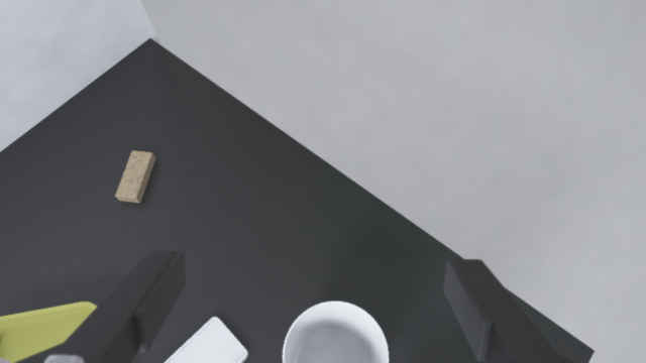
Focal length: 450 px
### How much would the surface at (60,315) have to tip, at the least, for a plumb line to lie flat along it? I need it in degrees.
3

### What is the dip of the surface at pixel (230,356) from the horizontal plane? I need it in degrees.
0

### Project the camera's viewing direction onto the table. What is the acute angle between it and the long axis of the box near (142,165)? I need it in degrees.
9

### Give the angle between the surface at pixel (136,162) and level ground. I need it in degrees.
0

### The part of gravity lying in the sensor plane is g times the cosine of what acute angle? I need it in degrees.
63

